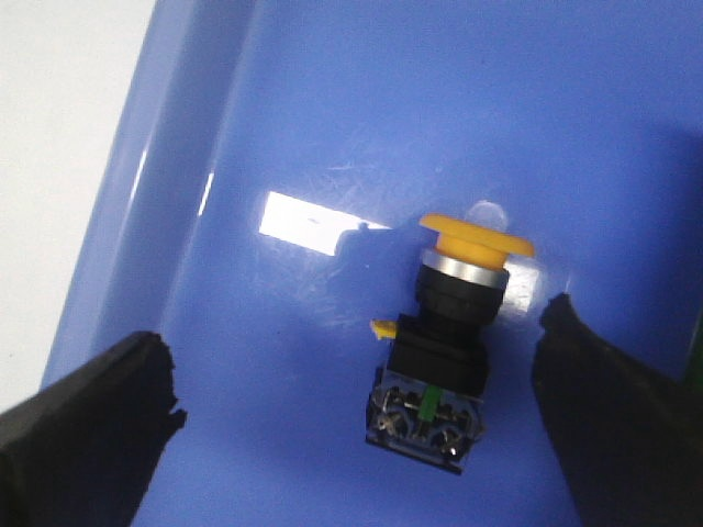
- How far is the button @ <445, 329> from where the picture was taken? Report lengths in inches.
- About 6.7 in.
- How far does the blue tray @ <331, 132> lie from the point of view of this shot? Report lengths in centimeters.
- About 19.9 cm.
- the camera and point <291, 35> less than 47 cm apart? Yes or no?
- Yes.
